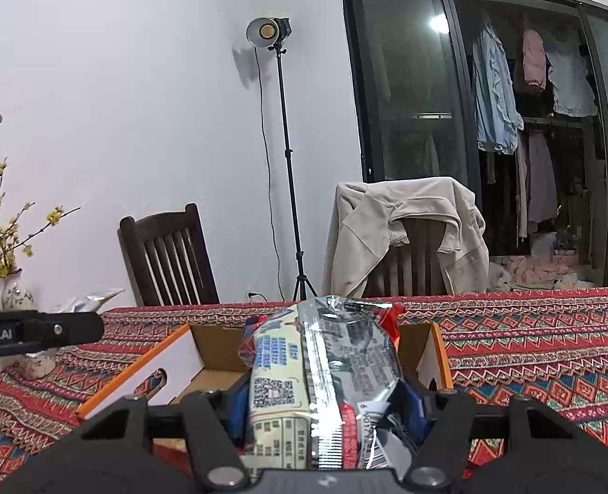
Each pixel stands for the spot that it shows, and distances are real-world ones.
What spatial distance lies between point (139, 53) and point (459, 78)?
1682 millimetres

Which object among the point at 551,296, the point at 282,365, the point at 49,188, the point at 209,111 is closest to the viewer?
the point at 282,365

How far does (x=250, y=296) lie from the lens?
5.482 ft

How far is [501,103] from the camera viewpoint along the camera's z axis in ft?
6.80

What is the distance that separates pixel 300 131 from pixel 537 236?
108.96 inches

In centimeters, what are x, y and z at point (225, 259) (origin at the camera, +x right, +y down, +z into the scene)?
(-34.1, 4.9, 147.1)

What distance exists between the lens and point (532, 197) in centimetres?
268.4

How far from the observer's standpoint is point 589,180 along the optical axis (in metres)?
2.76

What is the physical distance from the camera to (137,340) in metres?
0.59

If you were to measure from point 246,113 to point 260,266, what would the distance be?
2.728 ft

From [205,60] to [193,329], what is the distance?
54.96 inches

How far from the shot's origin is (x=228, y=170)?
5.052ft

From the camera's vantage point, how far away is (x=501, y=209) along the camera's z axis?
284.4 cm

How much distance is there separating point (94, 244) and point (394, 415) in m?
0.92

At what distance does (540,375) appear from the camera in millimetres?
324

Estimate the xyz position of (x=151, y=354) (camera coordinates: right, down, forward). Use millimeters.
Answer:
(-185, 123, 371)

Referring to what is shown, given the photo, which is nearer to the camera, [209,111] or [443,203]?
[443,203]

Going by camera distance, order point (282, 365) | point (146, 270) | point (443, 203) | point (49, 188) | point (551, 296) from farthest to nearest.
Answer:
point (443, 203), point (146, 270), point (49, 188), point (551, 296), point (282, 365)

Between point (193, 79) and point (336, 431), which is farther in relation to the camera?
point (193, 79)

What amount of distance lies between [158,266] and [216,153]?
65.6cm

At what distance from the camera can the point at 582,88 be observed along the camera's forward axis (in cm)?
197.7

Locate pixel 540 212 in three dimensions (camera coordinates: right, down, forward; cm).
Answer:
(224.7, -41.3, 274.1)

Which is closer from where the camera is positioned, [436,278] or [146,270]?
[146,270]
